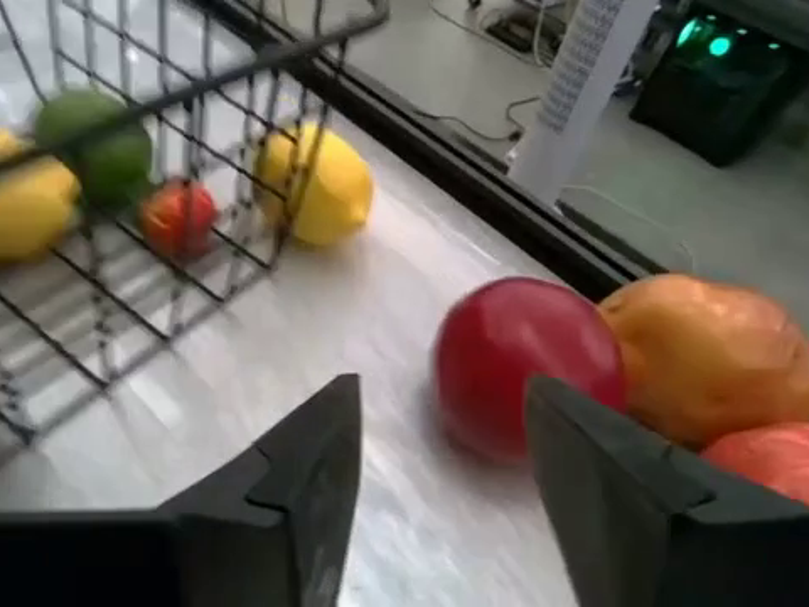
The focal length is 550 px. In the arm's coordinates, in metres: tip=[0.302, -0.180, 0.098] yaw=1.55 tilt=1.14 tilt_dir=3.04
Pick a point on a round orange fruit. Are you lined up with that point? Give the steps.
Round orange fruit: pixel (718, 366)
Where the gripper would land if it went straight down: (366, 578)
Offset right in the image: about 0.122 m
Offset up in the image: about 0.063 m
Image right, in the arm's axes = (cos(yaw), sin(yaw)) = (cos(1.55), sin(1.55)) = (0.021, 1.000)
Image up, in the arm's axes = (-sin(yaw), cos(yaw)) = (-1.000, 0.021)
Move = offset right * image right + offset up * image up = 0.122 * (0.021, 1.000) + 0.063 * (-1.000, 0.021) = (-0.060, 0.123) m
New position = tip + move = (0.302, -0.180) + (-0.060, 0.123) = (0.242, -0.057) m
Length of the move = sqrt((-0.060)^2 + 0.123^2) = 0.137 m
Lined up (within 0.02 m)? 0.137 >= 0.02, so no
